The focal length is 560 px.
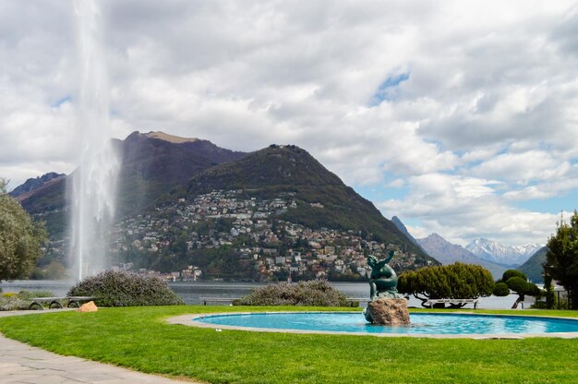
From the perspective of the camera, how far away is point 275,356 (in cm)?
1089

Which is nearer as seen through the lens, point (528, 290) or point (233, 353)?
point (233, 353)

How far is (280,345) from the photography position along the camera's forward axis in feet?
41.2

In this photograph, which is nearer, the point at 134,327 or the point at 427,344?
the point at 427,344

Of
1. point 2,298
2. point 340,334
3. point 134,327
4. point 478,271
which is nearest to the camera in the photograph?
point 340,334

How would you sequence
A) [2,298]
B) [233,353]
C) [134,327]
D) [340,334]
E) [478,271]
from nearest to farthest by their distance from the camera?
[233,353] → [340,334] → [134,327] → [2,298] → [478,271]

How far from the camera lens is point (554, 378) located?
28.1ft

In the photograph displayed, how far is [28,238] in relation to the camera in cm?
3722

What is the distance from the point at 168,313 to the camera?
23.7 meters

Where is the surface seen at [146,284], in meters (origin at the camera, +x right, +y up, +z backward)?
(-8.29, -5.39, -32.41)

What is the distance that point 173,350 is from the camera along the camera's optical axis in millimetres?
11992

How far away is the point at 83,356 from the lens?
459 inches

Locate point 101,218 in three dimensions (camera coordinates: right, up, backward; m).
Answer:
(-22.42, -3.14, -66.56)

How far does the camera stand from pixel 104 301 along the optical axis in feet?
102

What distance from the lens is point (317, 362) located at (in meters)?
10.2

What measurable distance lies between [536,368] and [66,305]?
27606 mm

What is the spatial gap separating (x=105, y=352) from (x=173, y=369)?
9.70ft

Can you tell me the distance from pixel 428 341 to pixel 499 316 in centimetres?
1301

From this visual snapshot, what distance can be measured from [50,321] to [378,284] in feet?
39.6

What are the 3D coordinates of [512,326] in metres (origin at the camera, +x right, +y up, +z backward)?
(8.39, -5.03, -20.89)

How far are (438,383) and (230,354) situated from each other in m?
4.58

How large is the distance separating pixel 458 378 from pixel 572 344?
537 cm

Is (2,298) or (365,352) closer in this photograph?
(365,352)
